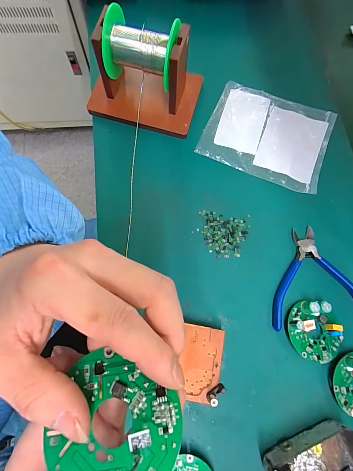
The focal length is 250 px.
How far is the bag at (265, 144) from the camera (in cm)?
34.0
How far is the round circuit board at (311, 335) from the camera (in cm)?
27.4
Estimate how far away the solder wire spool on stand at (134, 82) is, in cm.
30.8
